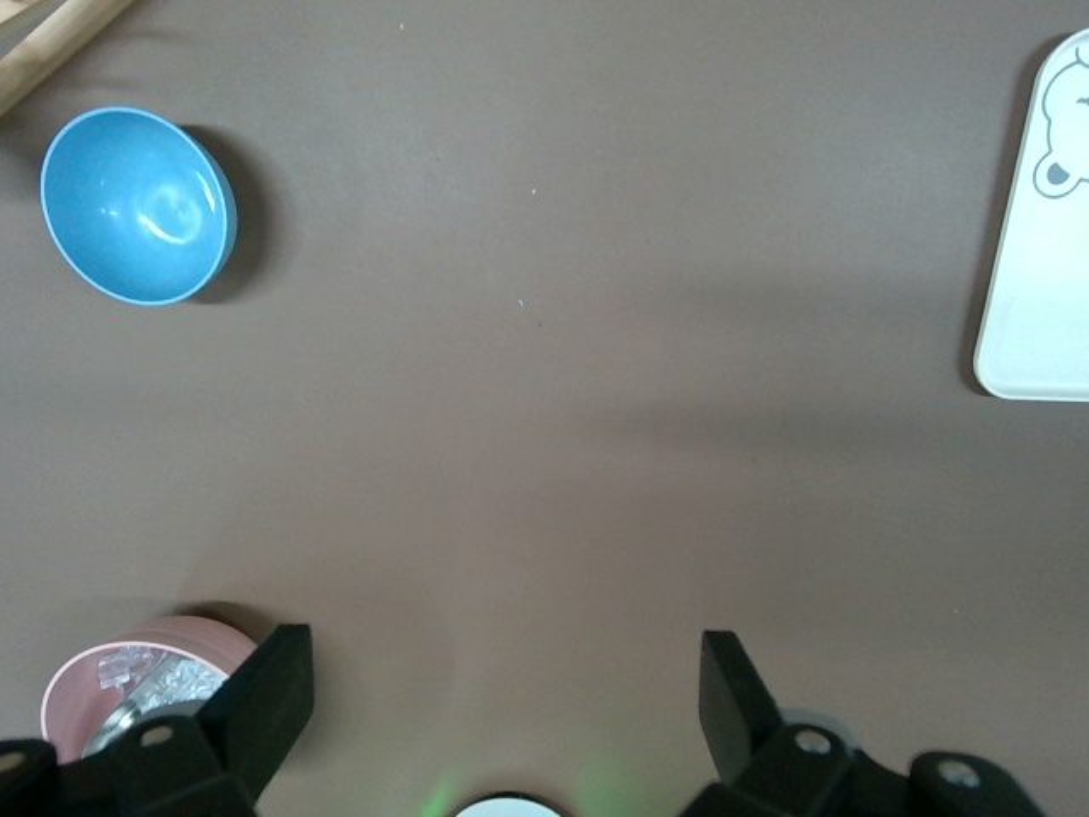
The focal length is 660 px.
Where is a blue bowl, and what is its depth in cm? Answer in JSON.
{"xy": [138, 203], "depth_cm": 50.5}
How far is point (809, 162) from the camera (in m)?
0.50
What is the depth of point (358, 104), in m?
0.50
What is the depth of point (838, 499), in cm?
57.3
